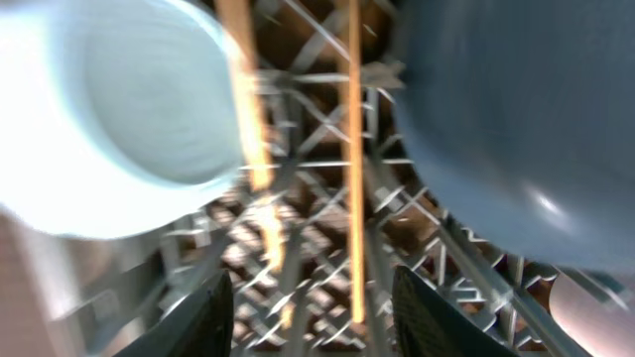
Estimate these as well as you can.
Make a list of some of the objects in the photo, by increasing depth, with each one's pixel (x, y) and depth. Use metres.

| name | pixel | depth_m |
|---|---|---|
| white bowl | [118, 118] | 0.115 |
| dark blue bowl | [518, 116] | 0.117 |
| metal dish rack | [301, 309] | 0.234 |

